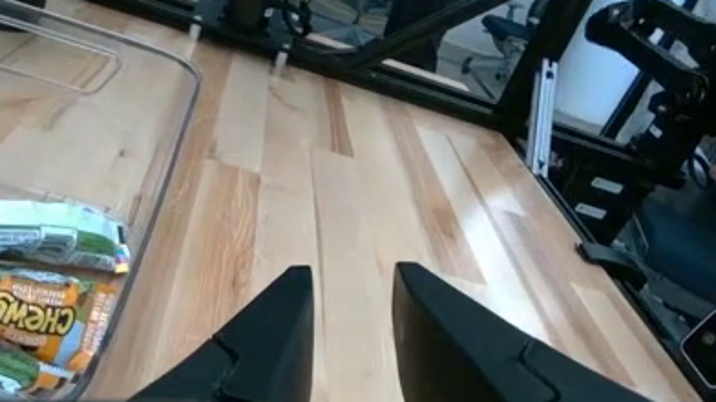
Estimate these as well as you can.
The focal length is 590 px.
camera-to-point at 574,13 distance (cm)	76.9
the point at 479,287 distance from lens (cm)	45.2
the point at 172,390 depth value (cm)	6.2
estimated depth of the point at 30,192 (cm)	35.0
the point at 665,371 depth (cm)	44.5
